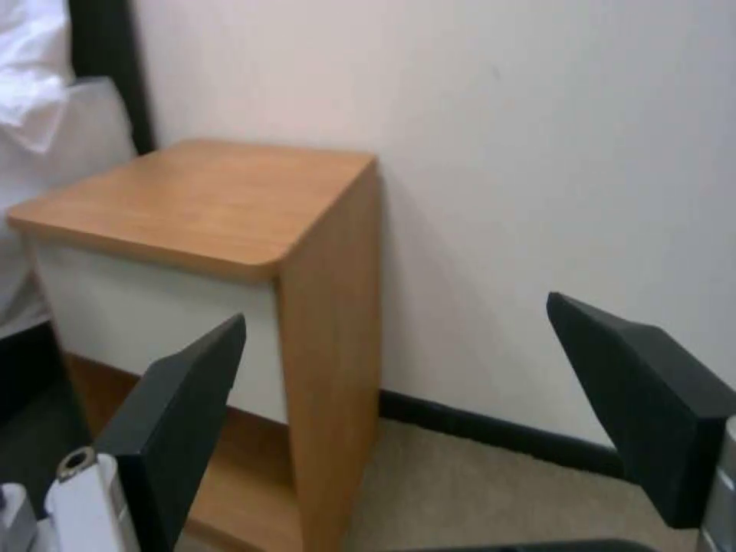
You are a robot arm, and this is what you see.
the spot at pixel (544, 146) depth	55.1 cm
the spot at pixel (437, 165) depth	60.9 cm
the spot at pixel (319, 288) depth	44.5 cm
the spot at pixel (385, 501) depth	67.6 cm
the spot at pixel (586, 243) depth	57.9 cm
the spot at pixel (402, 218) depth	65.8 cm
